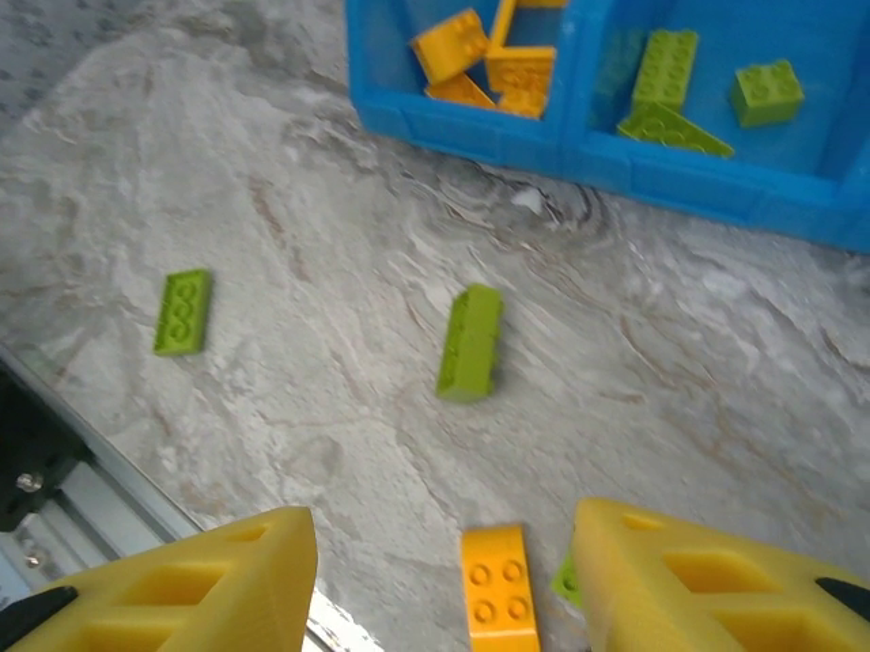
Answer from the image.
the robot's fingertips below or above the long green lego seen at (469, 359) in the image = below
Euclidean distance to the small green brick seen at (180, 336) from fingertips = 32.9 cm
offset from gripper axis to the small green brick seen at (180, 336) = left 17.9 cm, then down 9.1 cm
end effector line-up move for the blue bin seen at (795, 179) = right 18.1 cm, then up 2.6 cm
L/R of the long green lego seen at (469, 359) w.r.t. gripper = right
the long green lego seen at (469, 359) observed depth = 28.9 cm
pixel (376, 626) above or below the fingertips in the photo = below
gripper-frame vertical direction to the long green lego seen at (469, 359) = down
